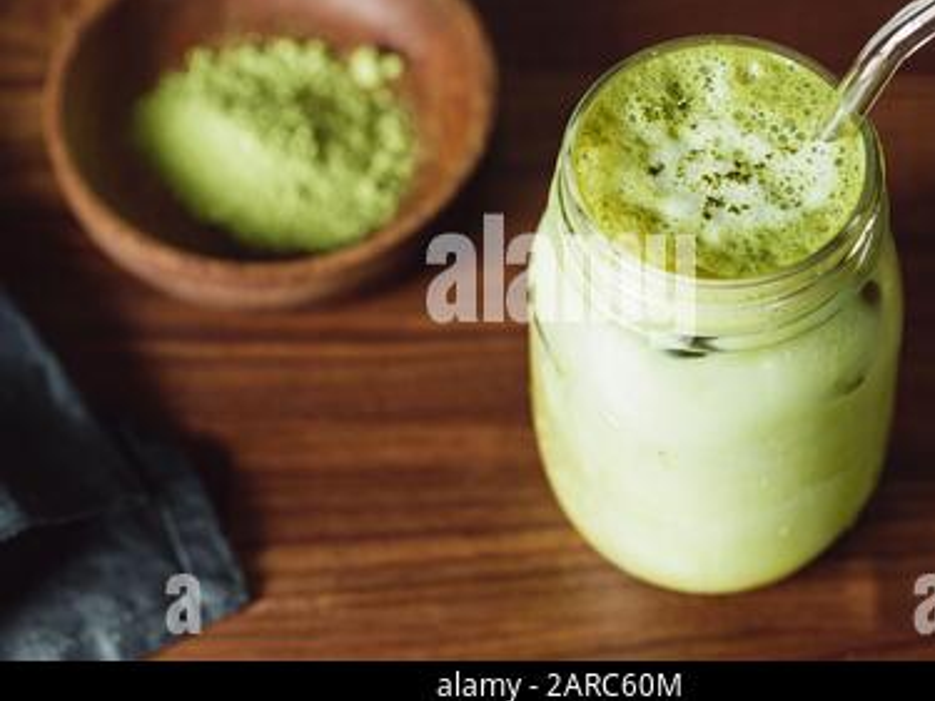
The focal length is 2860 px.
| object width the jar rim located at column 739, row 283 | 7 centimeters |
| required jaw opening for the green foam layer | 6 centimeters |
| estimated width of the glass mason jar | 8 centimeters |
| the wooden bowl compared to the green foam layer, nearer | the green foam layer |
